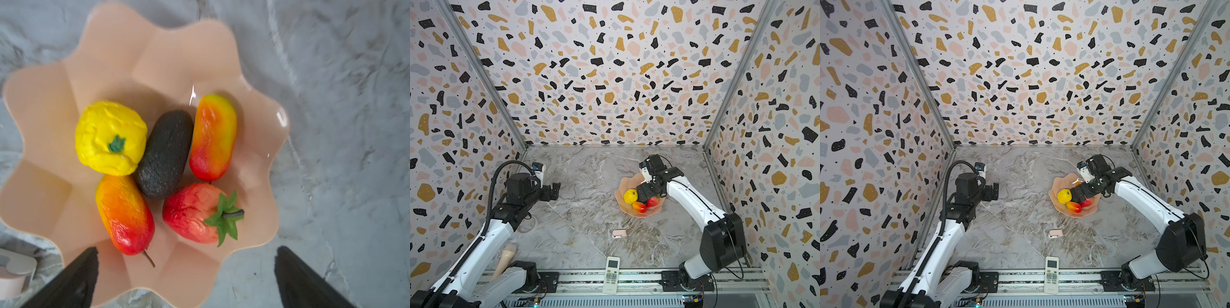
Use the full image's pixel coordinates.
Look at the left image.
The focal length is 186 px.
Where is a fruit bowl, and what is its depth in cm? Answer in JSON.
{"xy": [41, 115], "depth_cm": 16.7}
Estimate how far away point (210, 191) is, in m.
0.17
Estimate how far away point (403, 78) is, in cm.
25.3
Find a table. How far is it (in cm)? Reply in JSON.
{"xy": [356, 101], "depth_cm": 24.9}
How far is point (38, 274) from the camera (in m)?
0.22
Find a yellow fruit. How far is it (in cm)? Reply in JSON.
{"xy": [110, 138], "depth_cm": 14.9}
